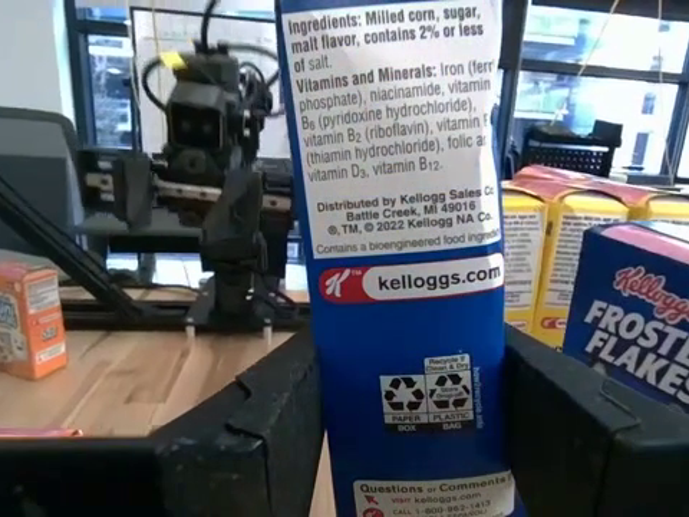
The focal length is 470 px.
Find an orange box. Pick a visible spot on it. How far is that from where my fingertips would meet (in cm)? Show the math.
Where the fingertips would meet: at (414, 338), depth ≈ 10.9 cm
Orange box: at (19, 287), depth ≈ 49.2 cm
Forward = object depth − fingertip depth = 49.2 − 10.9 = 38.3 cm
Right of the fingertips ≈ -38.4 cm
Down from the fingertips ≈ 1.2 cm
Total distance = √(forward² + right² + down²) = √(38.3² + (-38.4)² + 1.2²) = 54.2 cm
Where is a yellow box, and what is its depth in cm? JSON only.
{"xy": [523, 203], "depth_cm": 22.4}
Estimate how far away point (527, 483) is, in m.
0.082
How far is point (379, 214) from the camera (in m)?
0.082
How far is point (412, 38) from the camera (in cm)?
7.7
